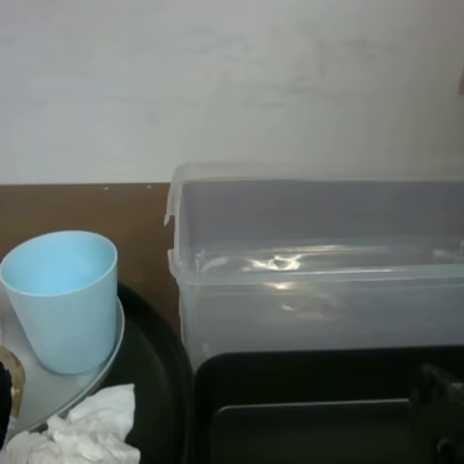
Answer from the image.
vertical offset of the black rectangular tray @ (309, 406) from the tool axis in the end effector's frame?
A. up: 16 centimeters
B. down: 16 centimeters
B
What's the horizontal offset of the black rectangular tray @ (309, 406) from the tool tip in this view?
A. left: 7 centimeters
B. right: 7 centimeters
B
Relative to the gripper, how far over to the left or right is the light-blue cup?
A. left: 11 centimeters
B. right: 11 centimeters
A
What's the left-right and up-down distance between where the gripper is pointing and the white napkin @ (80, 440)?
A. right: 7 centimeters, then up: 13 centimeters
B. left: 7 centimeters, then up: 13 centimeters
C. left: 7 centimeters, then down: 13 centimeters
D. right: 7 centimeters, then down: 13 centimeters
C
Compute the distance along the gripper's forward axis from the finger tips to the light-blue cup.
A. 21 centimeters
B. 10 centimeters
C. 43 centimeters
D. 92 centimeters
A
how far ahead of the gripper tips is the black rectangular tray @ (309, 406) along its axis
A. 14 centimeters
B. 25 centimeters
A
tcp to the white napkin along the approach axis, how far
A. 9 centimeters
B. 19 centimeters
A
